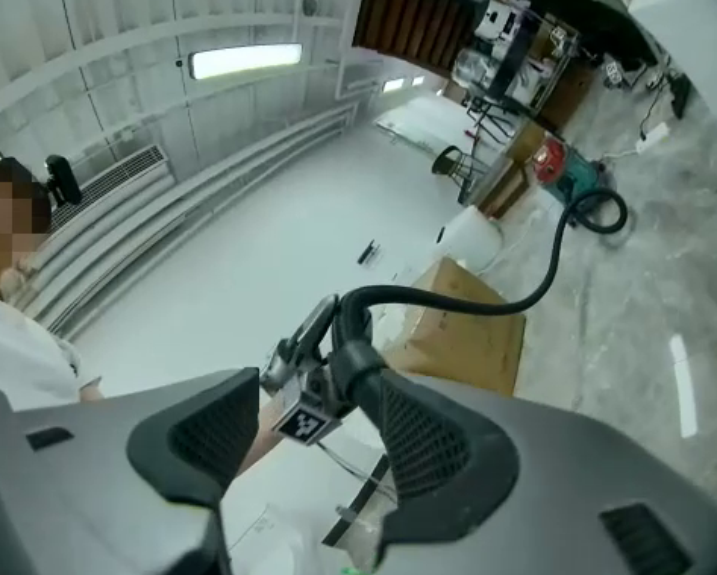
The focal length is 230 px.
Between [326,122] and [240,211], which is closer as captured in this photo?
[240,211]

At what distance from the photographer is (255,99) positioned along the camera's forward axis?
5.743 ft

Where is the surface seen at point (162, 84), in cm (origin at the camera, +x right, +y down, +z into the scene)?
(-135.1, -145.1, 87.7)

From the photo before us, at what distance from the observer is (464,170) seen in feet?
11.739

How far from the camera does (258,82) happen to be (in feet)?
5.311

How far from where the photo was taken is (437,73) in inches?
119.56

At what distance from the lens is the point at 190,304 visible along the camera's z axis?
1.544 m

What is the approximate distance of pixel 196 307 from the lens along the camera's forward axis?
155.2 centimetres

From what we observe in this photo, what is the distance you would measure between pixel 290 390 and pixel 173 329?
176.2 centimetres

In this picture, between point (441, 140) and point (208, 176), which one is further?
point (441, 140)

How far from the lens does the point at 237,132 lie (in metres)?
1.856

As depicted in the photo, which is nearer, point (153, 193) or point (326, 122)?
point (153, 193)

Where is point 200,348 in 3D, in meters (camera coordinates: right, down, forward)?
(-1.143, 0.486, 1.442)

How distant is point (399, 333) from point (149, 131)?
7.441ft

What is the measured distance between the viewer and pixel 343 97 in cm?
268.1

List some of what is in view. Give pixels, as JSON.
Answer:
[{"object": "vacuum cleaner", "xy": [567, 169]}, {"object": "hose", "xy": [464, 305]}]

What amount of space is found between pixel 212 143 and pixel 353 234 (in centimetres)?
173.5

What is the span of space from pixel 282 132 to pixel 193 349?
7.647 feet
